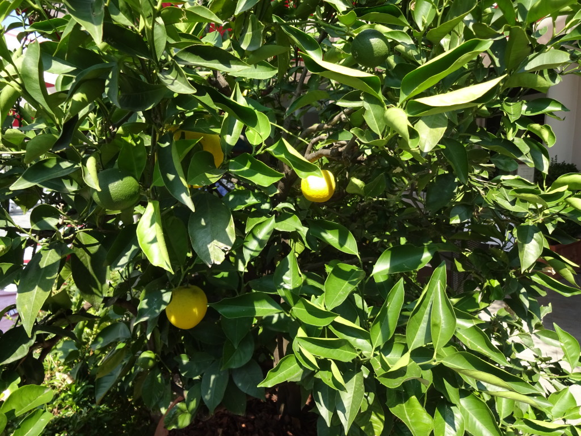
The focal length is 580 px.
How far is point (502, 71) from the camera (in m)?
0.77
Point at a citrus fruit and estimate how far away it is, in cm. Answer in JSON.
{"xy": [116, 189], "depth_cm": 71.4}
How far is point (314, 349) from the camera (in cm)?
75.4
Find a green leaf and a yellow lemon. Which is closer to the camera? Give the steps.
Green leaf: at (485, 372), depth ≈ 72.4 cm
Yellow lemon: at (186, 307), depth ≈ 94.6 cm
Comparison: 72.4 < 94.6
Closer to the camera: green leaf
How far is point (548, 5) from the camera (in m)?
0.71
